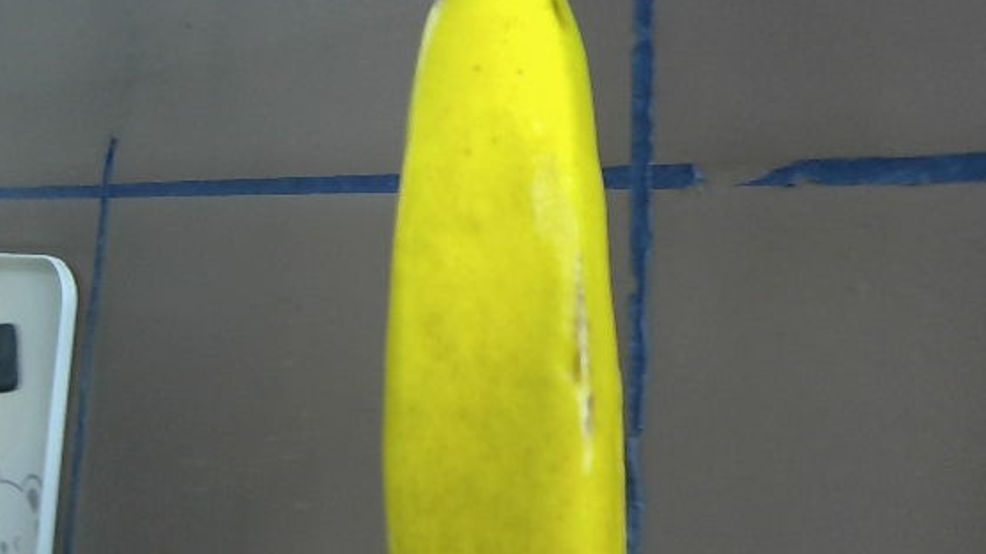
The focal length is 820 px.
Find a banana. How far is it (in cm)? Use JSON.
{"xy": [501, 413], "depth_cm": 11.0}
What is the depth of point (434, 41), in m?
0.136
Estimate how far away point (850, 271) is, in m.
0.292
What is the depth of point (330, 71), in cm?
46.4
